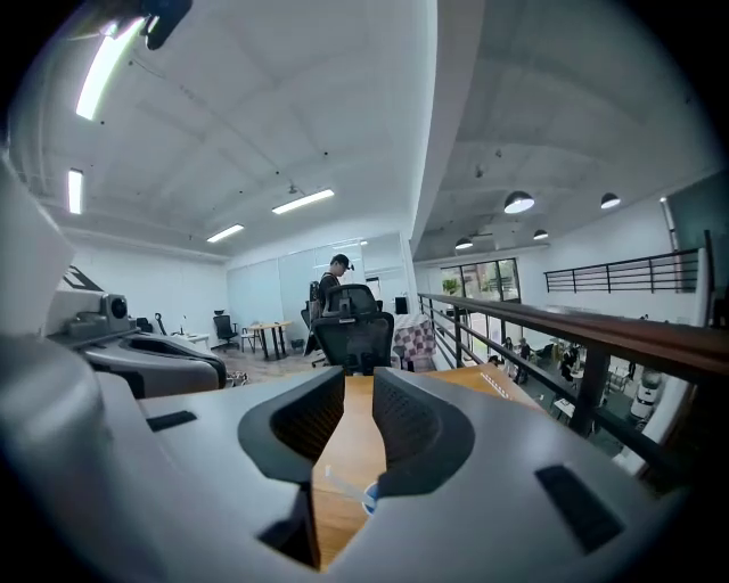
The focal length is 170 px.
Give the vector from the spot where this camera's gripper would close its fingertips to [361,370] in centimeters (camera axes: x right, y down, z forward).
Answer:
(-1.4, 50.4, 98.2)

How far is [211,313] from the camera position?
161.45 inches

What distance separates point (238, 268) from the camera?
447.4 centimetres

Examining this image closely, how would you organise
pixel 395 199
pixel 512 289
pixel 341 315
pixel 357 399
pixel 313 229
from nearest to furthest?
pixel 357 399 → pixel 341 315 → pixel 395 199 → pixel 313 229 → pixel 512 289

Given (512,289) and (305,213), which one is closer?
(305,213)

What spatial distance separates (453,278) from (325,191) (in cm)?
509.1

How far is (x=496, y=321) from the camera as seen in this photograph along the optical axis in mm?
5708

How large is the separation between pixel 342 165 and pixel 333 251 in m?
1.837

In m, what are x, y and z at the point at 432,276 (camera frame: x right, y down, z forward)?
(2.376, -0.411, 5.820)

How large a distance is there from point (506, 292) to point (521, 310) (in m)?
6.753

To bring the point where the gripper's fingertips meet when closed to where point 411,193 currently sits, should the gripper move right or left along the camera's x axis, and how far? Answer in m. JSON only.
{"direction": "right", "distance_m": 0.738}

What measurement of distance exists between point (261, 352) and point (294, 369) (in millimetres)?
1749

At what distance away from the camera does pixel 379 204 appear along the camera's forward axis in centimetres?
366.6

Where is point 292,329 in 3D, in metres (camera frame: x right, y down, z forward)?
(-1.785, 1.032, 3.991)

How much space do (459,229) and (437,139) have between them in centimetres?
528.6

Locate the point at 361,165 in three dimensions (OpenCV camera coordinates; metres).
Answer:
(-0.061, -2.434, 3.011)

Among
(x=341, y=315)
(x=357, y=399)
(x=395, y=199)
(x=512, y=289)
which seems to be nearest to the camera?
(x=357, y=399)

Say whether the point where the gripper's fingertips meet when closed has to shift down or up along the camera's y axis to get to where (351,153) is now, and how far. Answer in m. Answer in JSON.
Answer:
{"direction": "up", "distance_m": 2.514}

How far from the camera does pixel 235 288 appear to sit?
447.8 cm

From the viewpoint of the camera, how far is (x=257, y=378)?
240.5 cm

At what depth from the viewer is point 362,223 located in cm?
373.8

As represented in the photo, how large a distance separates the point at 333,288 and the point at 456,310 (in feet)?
3.603

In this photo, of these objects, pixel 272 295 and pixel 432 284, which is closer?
pixel 272 295

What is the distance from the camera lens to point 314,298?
75.39 inches

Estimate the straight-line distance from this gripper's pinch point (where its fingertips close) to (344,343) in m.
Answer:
1.041

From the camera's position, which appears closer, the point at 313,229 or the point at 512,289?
the point at 313,229

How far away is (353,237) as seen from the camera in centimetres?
377.6
